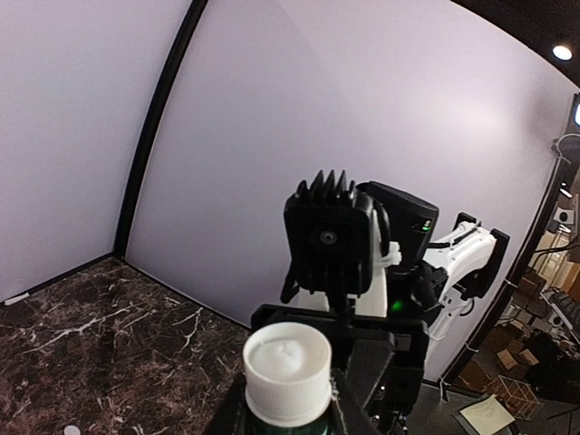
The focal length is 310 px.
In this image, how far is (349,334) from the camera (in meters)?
0.146

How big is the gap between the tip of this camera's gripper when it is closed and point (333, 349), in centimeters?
6.1

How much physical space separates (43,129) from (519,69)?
1.034 meters

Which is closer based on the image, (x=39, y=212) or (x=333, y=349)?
(x=333, y=349)

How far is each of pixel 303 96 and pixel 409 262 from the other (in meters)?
0.554

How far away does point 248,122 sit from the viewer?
70.8 cm

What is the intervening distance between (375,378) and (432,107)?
2.158ft

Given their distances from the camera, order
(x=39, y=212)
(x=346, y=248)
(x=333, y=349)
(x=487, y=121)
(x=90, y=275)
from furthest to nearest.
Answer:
(x=90, y=275) > (x=487, y=121) > (x=39, y=212) > (x=333, y=349) > (x=346, y=248)

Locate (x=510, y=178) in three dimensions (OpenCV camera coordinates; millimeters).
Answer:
(542, -95, 598)

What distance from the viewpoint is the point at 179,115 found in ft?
2.434

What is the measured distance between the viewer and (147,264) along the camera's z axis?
33.26 inches

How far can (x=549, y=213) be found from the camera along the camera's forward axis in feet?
1.883

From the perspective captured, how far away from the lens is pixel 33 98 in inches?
15.12

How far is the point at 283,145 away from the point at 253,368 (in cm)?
66.7

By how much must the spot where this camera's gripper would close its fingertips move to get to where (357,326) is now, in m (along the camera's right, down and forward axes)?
(0.039, 0.005, 0.069)

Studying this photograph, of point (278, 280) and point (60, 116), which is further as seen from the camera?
point (278, 280)

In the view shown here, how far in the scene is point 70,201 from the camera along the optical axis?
58.1 cm

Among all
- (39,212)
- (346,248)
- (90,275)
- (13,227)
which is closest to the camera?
(346,248)

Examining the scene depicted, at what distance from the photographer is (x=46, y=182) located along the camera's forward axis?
49.2 centimetres

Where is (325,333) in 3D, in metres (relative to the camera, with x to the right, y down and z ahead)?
(0.022, 0.058, 0.150)

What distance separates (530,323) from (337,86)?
802 millimetres

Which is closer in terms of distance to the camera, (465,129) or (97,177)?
(465,129)

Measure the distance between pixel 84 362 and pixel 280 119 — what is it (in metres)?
0.643

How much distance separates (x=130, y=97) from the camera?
640 mm

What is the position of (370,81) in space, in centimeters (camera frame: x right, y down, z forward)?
(19.6, -30.8, 63.3)

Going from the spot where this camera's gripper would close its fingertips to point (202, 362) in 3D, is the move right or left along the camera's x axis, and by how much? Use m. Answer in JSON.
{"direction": "left", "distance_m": 0.161}

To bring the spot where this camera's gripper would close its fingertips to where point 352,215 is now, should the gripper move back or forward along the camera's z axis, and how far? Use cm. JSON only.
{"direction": "forward", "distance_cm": 2.5}
